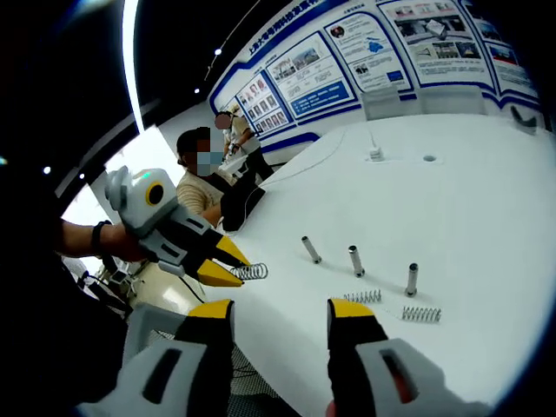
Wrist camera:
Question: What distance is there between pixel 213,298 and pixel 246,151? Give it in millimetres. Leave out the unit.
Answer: 2223

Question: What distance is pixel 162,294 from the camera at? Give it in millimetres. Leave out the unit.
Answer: 2015

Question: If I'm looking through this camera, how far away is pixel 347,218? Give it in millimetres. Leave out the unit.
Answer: 365

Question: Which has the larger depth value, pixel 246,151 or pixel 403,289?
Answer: pixel 246,151

